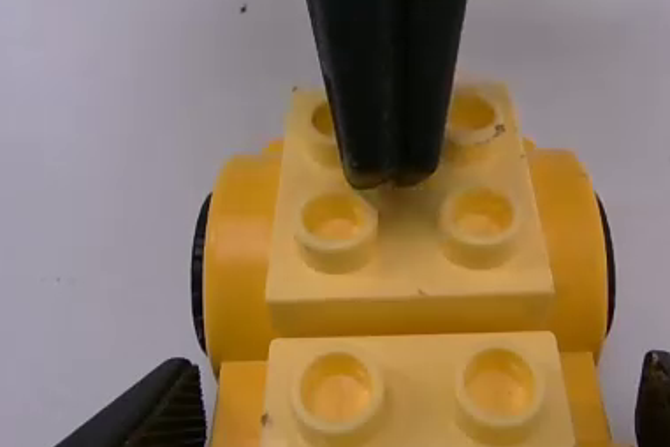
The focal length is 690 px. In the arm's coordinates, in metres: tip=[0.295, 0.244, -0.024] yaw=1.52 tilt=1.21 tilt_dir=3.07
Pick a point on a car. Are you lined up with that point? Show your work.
Car: at (414, 259)
Where the gripper would land if it went straight down: (416, 395)
Offset right in the image ≈ -0.001 m
Offset up in the image ≈ 0.005 m
Image right, in the arm's axes = (cos(yaw), sin(yaw)) = (cos(1.52), sin(1.52)) = (0.051, 0.999)
Image up, in the arm's axes = (-sin(yaw), cos(yaw)) = (-0.999, 0.051)
Move = offset right × image right + offset up × image up = -0.001 × (0.051, 0.999) + 0.005 × (-0.999, 0.051) = (-0.005, -0.001) m
Target = tip + move = (0.295, 0.244) + (-0.005, -0.001) = (0.290, 0.243) m
Length of the move = √((-0.005)² + (-0.001)²) = 0.005 m
Lined up (within 0.02 m)? 0.005 < 0.02, so yes
